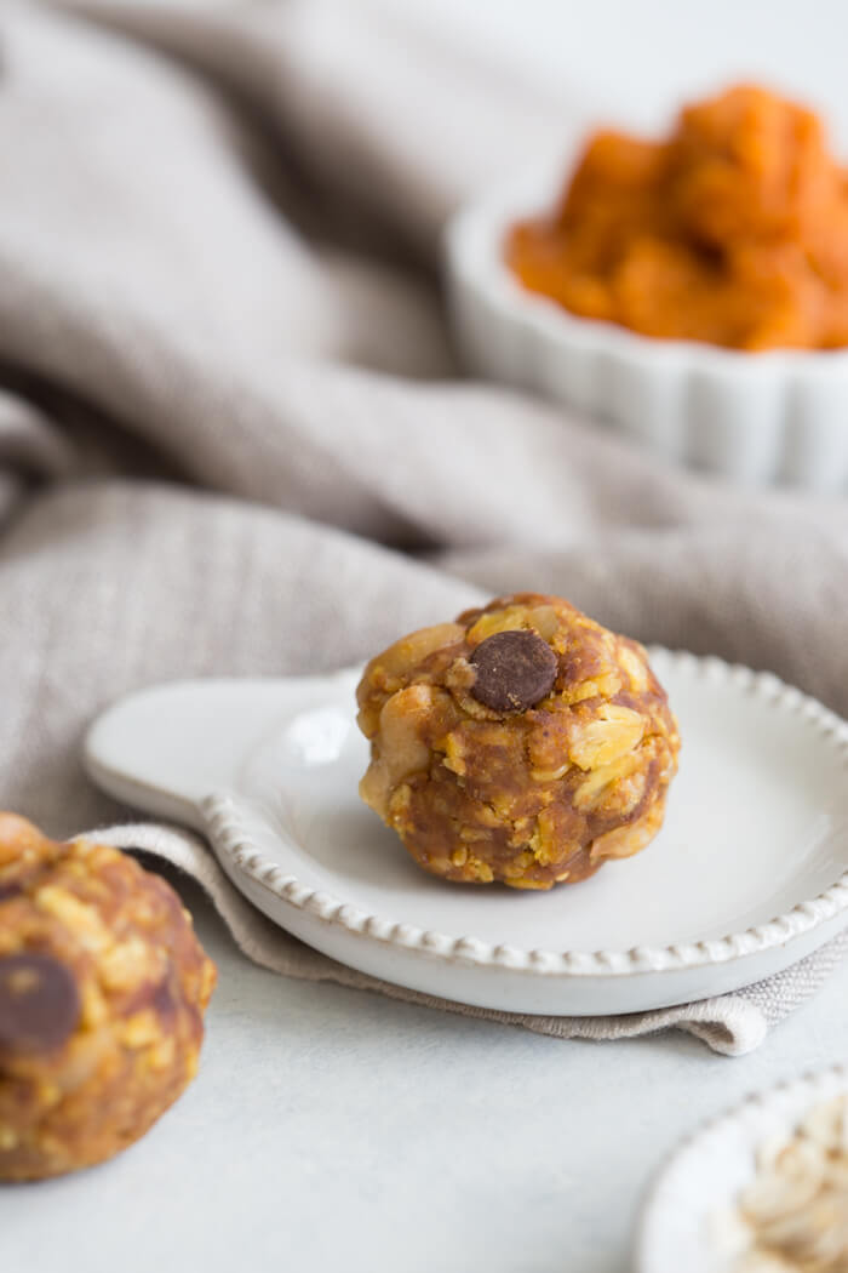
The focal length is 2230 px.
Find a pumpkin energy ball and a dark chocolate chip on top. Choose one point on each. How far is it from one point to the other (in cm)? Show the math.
Pumpkin energy ball: at (517, 743), depth: about 25.3 cm
Dark chocolate chip on top: at (513, 671), depth: about 25.4 cm
Difference in the image plane: about 0.8 cm
Depth difference = 25.4 - 25.3 = 0.1 cm
Total distance = sqrt(difference in the image plane^2 + depth difference^2) = sqrt(0.8^2 + 0.1^2) = 0.8 cm
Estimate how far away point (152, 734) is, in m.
0.29
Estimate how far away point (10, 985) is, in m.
0.22
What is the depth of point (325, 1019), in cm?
25.8
